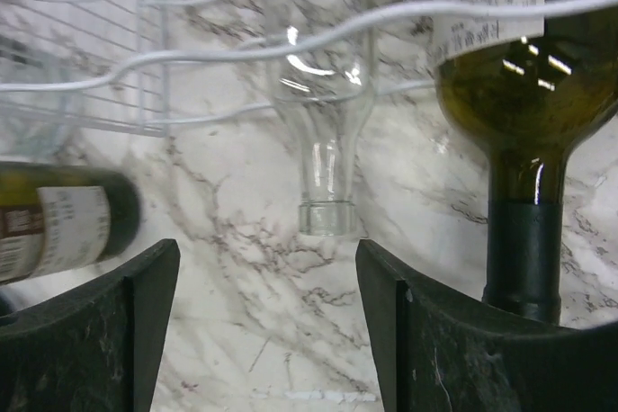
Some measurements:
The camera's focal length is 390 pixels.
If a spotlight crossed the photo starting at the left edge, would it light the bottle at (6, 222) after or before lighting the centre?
Before.
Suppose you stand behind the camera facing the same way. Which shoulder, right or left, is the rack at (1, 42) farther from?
Right.
